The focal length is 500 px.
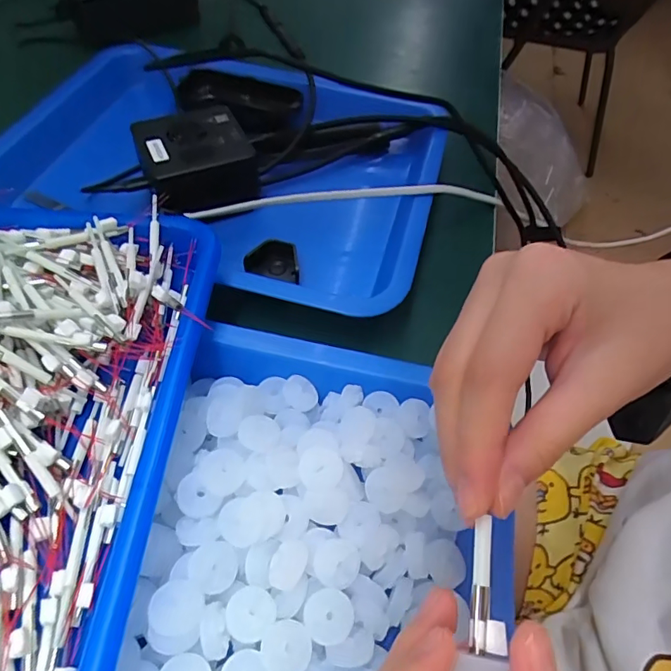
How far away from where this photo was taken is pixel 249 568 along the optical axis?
0.220 metres

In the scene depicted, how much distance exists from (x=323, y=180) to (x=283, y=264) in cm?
11.1

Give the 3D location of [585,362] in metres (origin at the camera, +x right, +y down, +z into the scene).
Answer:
(0.086, 0.009, 0.170)

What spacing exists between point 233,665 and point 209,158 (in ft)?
0.978

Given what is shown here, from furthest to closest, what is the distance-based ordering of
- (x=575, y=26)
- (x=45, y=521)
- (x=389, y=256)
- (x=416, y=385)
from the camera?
1. (x=575, y=26)
2. (x=389, y=256)
3. (x=416, y=385)
4. (x=45, y=521)

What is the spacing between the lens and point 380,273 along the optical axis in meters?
0.423

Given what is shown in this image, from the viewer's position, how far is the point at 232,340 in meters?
0.284

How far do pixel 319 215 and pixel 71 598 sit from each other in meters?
0.280

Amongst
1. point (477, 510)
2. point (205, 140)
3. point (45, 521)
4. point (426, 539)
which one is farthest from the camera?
point (205, 140)

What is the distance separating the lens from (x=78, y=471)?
0.729ft

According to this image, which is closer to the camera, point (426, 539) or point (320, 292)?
point (426, 539)

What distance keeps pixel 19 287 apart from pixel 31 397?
6.5 cm

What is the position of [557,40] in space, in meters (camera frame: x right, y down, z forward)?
(0.770, -1.022, 1.727)

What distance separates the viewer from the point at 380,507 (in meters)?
0.238

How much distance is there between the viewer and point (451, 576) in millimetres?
226

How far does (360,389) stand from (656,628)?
0.261m

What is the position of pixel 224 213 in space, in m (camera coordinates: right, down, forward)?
(-0.078, -0.086, 0.351)

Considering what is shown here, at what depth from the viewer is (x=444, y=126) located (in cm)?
41.5

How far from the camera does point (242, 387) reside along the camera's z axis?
274mm

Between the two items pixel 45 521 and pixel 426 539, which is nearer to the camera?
pixel 45 521

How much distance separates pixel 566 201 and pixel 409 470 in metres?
1.660

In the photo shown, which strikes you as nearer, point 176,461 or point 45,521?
point 45,521

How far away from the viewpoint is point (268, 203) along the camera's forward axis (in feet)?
1.157
